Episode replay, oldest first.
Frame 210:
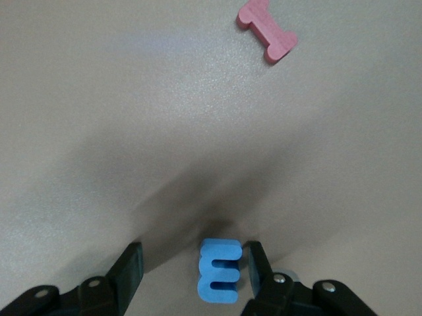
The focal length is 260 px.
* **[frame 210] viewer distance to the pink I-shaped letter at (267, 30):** 12.8 cm
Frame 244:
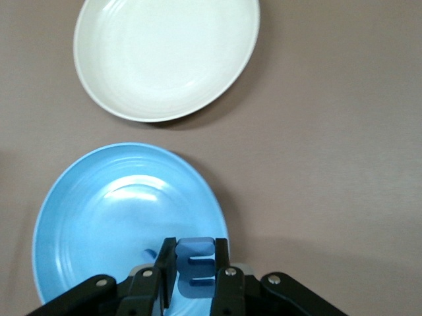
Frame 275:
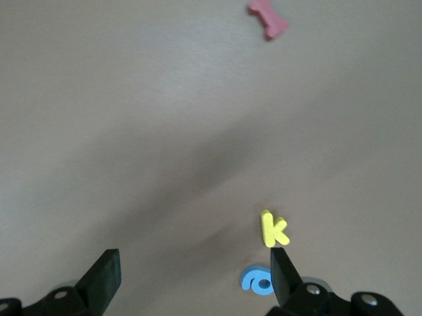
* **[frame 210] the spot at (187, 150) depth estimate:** 14.3 cm
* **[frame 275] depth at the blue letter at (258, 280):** 23.3 cm
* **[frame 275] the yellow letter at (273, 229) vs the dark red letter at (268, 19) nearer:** the dark red letter
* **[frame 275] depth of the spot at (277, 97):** 20.9 cm
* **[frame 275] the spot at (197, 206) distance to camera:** 22.1 cm
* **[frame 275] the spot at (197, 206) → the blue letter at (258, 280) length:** 9.1 cm
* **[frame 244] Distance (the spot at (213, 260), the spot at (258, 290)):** 3.6 cm
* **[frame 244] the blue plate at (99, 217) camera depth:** 27.7 cm
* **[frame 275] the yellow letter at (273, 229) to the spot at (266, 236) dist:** 0.9 cm
